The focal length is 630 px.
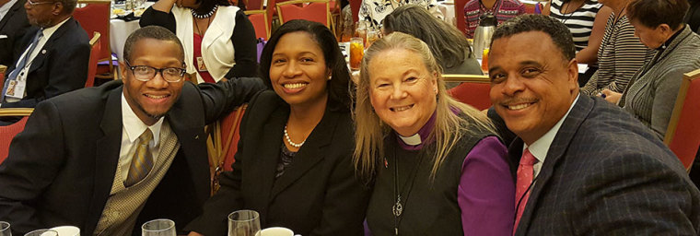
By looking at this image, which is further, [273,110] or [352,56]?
[352,56]

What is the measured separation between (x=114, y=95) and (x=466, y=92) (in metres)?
1.55

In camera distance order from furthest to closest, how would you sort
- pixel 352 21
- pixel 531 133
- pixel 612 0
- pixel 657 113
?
pixel 352 21 → pixel 612 0 → pixel 657 113 → pixel 531 133

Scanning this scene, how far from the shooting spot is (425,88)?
180 cm

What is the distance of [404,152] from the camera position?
1.90 m

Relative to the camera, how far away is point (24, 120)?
7.79 ft

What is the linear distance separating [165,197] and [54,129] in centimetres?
51

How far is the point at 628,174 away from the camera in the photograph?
130cm

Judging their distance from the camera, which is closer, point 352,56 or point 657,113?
point 657,113

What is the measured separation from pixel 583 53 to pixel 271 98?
282 cm

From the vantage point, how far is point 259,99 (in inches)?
92.0

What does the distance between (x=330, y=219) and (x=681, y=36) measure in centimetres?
212

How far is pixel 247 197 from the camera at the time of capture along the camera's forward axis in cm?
222

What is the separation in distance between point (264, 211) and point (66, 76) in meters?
2.29

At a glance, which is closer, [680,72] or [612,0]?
[680,72]

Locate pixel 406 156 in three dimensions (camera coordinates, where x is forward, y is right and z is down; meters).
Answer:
(1.89, 0.17, 0.11)

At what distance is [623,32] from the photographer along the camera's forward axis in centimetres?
370

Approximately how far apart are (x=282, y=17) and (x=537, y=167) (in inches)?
170

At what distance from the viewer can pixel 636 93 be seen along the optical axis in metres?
3.14

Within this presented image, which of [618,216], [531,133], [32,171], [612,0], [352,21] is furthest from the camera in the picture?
[352,21]

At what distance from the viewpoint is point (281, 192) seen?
2104mm

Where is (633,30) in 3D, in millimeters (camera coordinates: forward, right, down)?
(3654, 1643, -505)

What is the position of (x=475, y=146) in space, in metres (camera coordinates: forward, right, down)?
(1.74, 0.35, 0.08)
